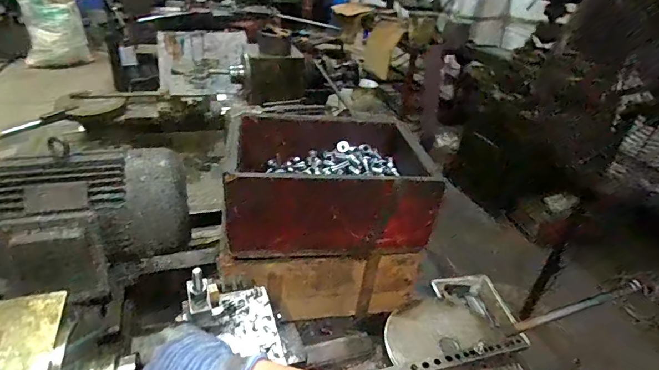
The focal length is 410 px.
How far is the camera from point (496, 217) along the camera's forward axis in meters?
2.310

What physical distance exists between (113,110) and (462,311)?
3.752 ft

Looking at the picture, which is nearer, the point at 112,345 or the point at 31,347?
the point at 31,347

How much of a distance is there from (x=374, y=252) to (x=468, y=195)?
1.958 metres

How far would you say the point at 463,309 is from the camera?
2.164 feet

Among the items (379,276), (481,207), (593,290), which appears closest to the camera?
(379,276)

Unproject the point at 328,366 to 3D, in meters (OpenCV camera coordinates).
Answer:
(-0.002, 0.269, 0.604)

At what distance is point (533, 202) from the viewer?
2.011m

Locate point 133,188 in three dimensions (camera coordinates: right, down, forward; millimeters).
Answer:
(-315, 6, 658)

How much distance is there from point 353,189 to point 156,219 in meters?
0.329

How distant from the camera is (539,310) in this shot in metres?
1.810

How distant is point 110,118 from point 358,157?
86.7 centimetres

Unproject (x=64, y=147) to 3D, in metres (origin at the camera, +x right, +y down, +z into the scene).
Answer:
(-0.423, -0.060, 0.652)

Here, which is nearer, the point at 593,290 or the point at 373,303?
the point at 373,303

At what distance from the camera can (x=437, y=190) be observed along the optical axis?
663mm

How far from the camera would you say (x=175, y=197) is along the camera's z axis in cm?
69.5

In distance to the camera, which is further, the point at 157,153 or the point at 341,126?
the point at 341,126

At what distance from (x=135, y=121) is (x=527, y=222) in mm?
1905

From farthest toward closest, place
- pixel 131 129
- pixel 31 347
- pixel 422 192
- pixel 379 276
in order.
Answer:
pixel 131 129 > pixel 379 276 > pixel 422 192 > pixel 31 347

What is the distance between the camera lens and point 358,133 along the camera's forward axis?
2.747ft

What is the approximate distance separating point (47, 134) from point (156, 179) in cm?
94.1

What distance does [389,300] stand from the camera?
0.789 meters

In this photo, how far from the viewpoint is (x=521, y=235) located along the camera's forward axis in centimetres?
218.4
